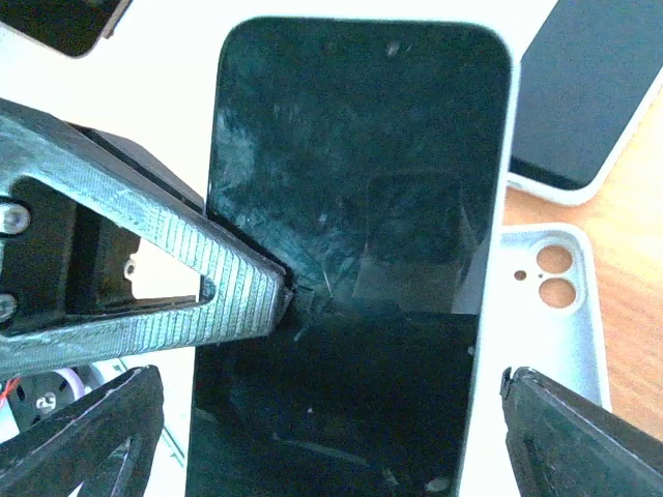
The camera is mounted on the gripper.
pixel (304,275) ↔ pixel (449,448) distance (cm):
5.1
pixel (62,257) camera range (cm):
10.4
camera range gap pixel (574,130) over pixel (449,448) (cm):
12.3
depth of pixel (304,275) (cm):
9.8
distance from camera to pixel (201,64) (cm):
40.0
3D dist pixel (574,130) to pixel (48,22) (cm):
23.2
